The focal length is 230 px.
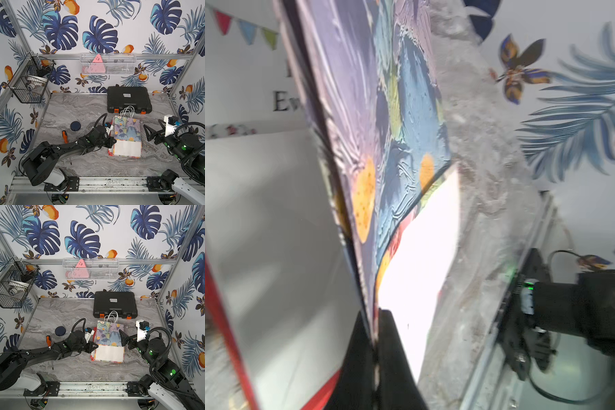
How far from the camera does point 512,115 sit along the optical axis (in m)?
0.588

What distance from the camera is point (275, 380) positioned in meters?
0.138

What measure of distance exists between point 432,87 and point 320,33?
0.174 m

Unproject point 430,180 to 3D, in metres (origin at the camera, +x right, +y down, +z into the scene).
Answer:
(0.018, -0.023, 0.222)

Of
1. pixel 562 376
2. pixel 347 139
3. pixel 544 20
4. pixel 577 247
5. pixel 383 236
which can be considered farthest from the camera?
pixel 577 247

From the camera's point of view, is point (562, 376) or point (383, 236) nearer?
point (383, 236)

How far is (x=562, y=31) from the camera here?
47.9 cm

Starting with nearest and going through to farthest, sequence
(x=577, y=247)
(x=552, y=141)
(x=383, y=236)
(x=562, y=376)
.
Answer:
(x=383, y=236) → (x=562, y=376) → (x=552, y=141) → (x=577, y=247)

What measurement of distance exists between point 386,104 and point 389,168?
3.3 centimetres

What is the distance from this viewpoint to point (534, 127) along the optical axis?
57.1 cm

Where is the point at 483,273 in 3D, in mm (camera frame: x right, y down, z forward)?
(98, 87, 338)

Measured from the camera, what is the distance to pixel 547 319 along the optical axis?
0.358m

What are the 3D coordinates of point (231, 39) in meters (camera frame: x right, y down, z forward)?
(-0.127, -0.111, 0.141)

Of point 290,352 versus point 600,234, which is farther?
point 600,234

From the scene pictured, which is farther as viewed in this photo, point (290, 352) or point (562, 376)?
point (562, 376)

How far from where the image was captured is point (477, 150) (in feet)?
1.282

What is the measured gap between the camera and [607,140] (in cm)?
51.2

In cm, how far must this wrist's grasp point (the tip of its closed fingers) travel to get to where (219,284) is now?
10.3

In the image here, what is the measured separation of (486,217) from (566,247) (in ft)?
1.179

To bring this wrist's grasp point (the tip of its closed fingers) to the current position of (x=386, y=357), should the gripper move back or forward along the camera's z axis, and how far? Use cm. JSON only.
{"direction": "back", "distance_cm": 2.7}

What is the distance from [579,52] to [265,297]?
0.630m

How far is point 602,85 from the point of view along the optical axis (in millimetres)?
483

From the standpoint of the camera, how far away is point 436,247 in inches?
10.06

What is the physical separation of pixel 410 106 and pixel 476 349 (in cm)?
27.2

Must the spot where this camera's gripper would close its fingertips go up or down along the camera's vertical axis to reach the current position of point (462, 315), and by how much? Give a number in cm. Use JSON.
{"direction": "down", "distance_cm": 7.5}

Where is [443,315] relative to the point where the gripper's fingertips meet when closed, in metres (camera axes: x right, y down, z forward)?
(0.048, 0.067, 0.168)

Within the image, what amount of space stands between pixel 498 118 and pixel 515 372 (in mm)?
399
